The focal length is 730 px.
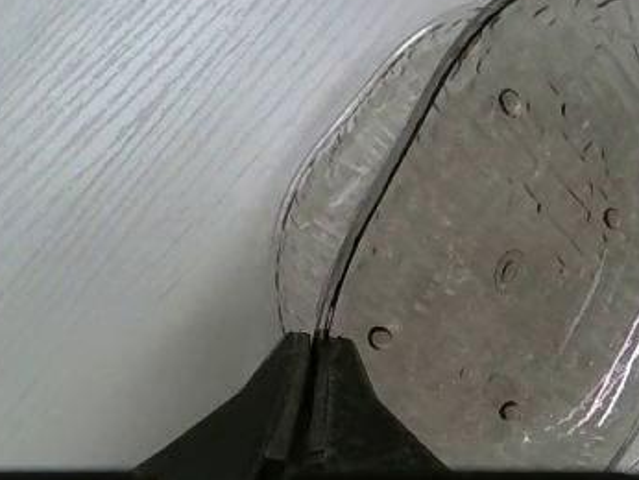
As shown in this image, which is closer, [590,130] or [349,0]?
[590,130]

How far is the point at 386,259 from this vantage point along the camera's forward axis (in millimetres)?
158

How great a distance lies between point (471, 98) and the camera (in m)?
0.160

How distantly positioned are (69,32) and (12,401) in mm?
106

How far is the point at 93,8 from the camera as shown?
20.4 centimetres

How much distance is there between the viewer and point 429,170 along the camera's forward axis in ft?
0.520

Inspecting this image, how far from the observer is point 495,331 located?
183 millimetres

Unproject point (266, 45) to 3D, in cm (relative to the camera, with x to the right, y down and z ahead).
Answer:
(-1.5, -5.6, 21.2)

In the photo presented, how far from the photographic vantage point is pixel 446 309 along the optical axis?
17.2 cm

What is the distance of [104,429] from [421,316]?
10.6 cm

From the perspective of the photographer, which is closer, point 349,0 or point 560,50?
point 560,50

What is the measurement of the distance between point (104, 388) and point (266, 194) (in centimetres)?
7.4

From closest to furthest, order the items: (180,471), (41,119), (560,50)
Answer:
(180,471), (560,50), (41,119)

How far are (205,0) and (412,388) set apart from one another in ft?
0.400

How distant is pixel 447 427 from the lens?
0.596 ft

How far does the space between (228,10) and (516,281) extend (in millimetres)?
110

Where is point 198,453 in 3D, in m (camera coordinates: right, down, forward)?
(-0.014, 0.025, 0.085)

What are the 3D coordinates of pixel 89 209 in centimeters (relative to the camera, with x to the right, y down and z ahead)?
(-6.5, -0.8, 20.8)

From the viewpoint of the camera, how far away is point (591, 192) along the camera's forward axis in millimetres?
186

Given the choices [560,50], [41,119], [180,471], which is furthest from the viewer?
[41,119]

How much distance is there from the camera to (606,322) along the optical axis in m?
0.201

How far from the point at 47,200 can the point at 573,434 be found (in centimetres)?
16.4

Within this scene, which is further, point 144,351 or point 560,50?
point 144,351
